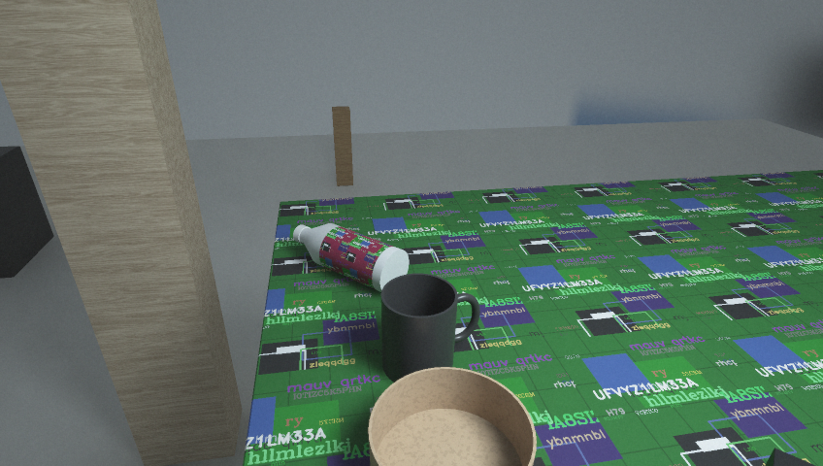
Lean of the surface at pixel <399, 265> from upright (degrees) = 0
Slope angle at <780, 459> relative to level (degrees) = 0
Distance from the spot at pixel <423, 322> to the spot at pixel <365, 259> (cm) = 21.0
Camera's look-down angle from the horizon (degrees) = 28
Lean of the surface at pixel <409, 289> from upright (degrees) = 0
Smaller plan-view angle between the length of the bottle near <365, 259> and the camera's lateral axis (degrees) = 36
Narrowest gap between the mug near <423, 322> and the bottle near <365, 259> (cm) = 9.0
